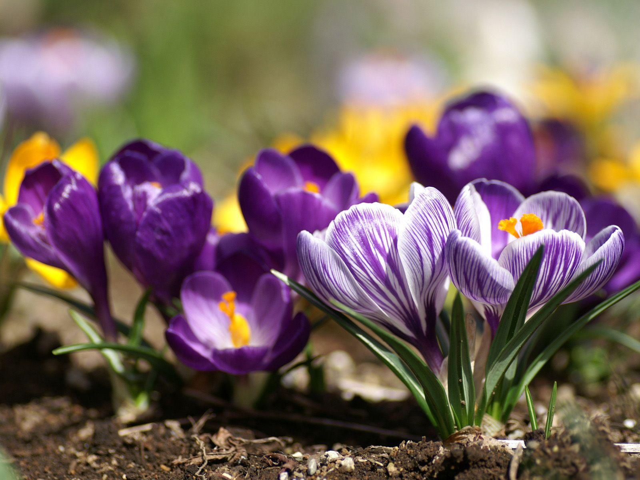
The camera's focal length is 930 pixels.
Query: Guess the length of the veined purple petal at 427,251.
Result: 1.3in
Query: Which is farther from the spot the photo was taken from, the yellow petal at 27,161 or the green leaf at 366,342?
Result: the yellow petal
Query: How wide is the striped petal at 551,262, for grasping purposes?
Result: 0.7in
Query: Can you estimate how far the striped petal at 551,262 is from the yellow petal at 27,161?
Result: 6.3in
